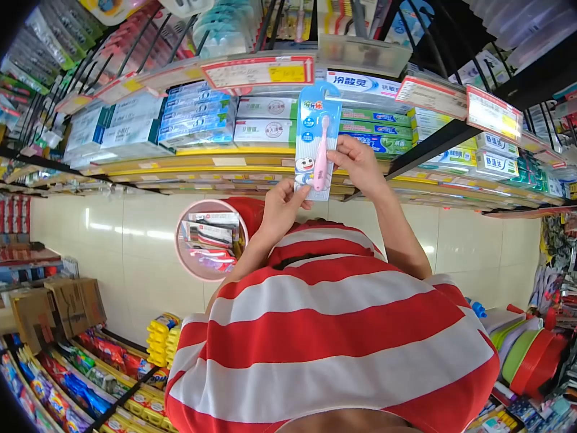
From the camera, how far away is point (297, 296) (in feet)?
0.78

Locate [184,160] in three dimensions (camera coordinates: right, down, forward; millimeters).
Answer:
(-306, -163, 584)

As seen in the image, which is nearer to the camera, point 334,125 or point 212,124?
point 334,125

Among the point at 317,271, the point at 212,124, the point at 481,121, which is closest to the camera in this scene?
the point at 481,121

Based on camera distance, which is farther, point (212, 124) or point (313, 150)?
point (212, 124)

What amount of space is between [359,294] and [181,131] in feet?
1.62

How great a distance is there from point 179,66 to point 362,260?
0.33m

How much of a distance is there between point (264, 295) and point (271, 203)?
0.17 metres

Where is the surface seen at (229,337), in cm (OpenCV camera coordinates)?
(-6.4, 12.6, 20.3)

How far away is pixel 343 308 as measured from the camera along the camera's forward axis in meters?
0.22

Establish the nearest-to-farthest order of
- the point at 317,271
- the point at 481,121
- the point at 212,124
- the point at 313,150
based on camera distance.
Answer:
1. the point at 481,121
2. the point at 317,271
3. the point at 313,150
4. the point at 212,124

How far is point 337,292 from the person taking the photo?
0.24 m

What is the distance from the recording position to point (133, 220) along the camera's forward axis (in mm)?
1502

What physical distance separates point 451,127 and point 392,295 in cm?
28.3

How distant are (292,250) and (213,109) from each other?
1.176 ft

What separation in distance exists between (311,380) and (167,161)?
0.66 metres

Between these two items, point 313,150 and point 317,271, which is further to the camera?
point 313,150

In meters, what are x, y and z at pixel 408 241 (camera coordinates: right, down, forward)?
(0.202, 0.042, 0.337)

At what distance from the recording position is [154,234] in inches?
60.44

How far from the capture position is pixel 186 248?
83.6 cm

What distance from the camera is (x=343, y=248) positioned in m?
0.41

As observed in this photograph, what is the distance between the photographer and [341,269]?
0.966 ft

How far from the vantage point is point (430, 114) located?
42.5 centimetres
